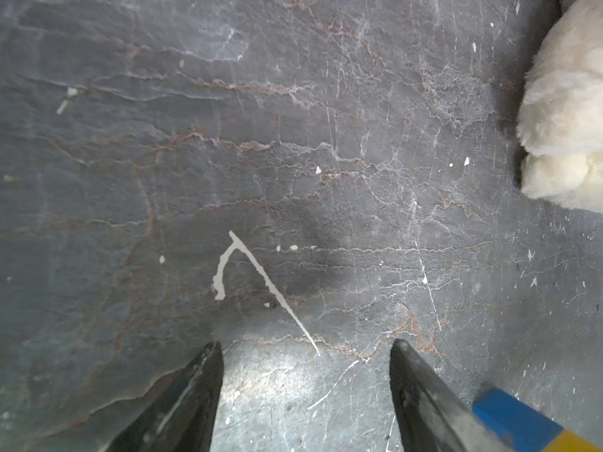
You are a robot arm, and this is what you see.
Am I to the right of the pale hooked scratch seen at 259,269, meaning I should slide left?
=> yes
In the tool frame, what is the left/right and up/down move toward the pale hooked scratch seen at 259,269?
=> left: 2.0cm; up: 2.1cm
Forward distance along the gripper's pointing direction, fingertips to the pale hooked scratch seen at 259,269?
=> 2.3cm
